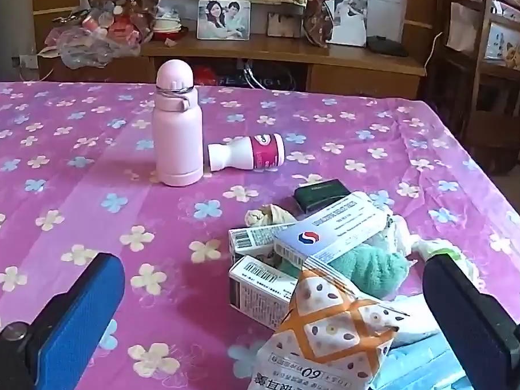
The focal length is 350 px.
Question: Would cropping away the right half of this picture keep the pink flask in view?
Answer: yes

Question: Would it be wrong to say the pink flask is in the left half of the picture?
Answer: no

